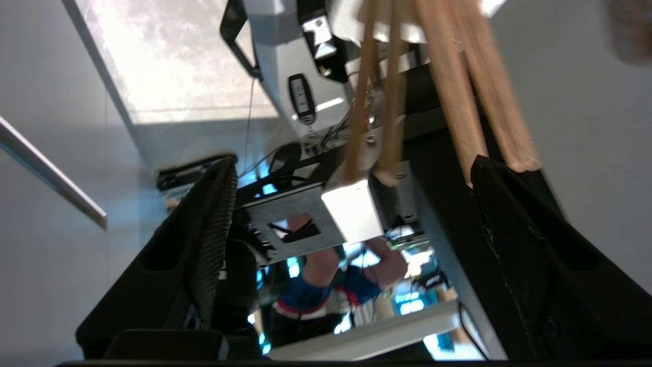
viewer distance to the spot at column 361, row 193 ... 36.5 cm
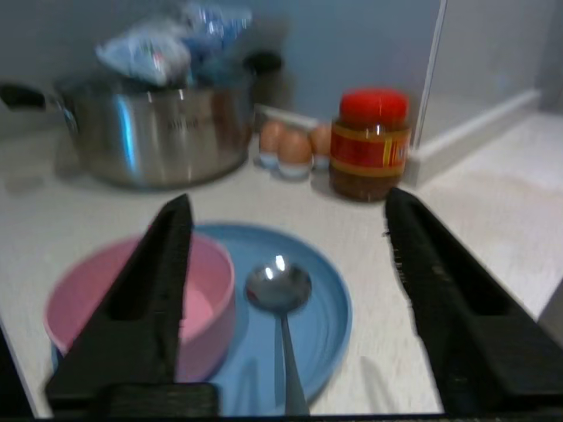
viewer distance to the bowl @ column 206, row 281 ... 28.2 cm
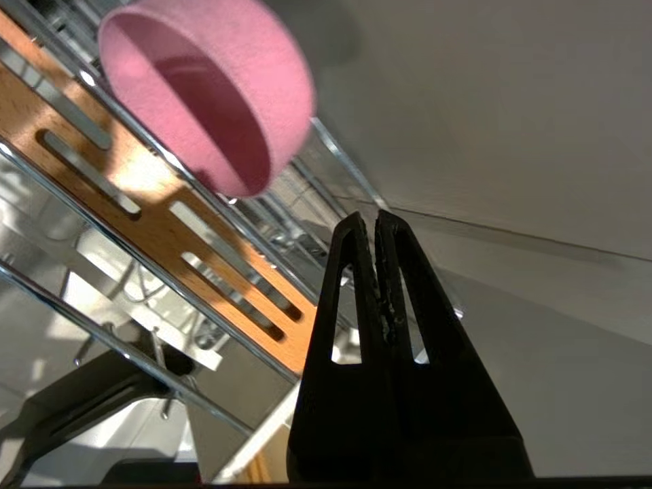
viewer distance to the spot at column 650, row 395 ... 23.9 cm
